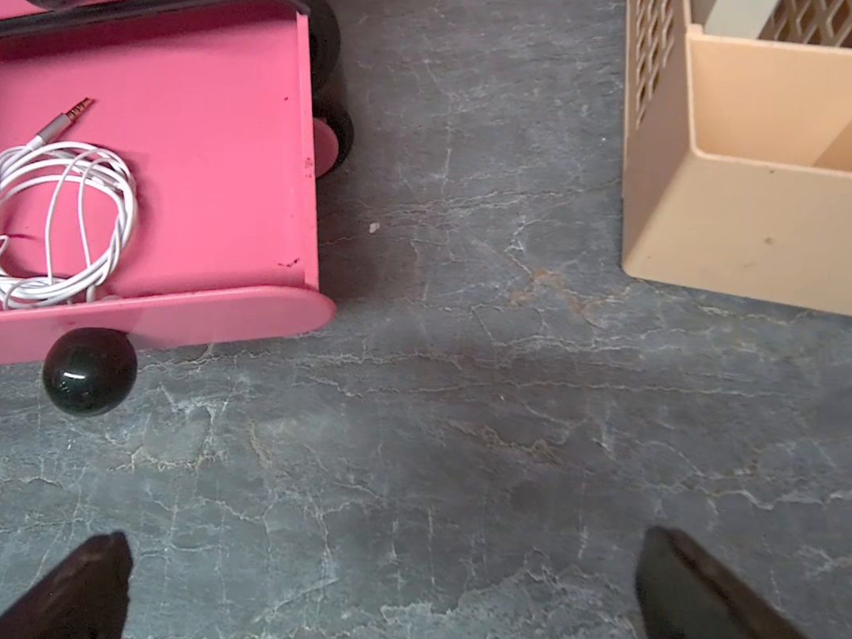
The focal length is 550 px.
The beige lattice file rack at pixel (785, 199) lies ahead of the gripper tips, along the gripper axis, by 136 mm.
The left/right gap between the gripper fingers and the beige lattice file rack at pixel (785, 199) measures 157 mm to the right.
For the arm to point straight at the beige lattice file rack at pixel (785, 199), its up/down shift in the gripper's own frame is 11 mm up.
